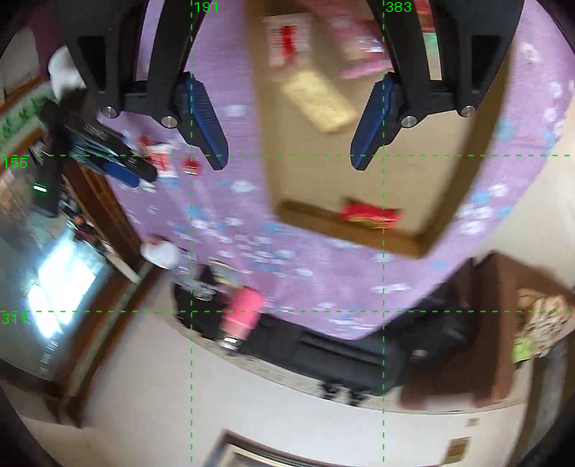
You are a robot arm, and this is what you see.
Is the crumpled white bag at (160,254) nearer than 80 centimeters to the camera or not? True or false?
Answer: true
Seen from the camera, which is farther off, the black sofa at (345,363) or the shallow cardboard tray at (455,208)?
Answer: black sofa
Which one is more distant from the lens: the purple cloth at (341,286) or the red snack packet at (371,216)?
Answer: purple cloth
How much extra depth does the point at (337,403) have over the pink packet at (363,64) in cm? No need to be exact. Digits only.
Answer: 106
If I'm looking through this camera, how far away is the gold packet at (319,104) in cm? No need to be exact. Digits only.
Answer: 17
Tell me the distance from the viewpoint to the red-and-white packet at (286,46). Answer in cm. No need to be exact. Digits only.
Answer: 14
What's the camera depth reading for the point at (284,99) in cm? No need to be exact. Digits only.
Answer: 19
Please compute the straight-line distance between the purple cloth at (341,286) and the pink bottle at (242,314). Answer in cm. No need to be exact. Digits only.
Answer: 30
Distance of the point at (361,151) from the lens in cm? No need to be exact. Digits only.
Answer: 10
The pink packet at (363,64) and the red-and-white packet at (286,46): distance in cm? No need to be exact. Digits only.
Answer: 7
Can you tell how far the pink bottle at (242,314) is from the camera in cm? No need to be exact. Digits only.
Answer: 55
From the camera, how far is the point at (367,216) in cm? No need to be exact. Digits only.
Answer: 24
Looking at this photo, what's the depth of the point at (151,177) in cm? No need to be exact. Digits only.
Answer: 20
